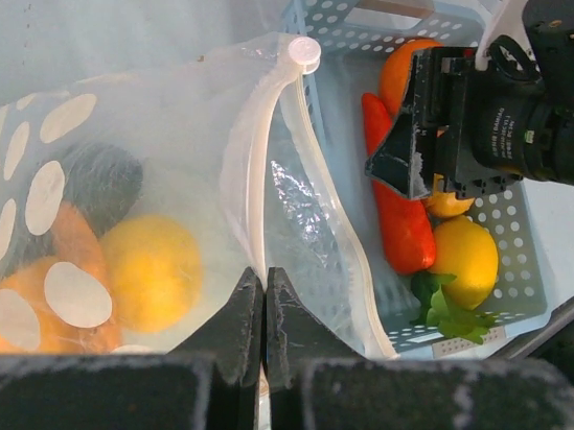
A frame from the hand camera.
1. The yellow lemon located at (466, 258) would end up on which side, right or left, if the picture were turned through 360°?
right
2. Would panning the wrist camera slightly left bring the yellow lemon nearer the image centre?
no
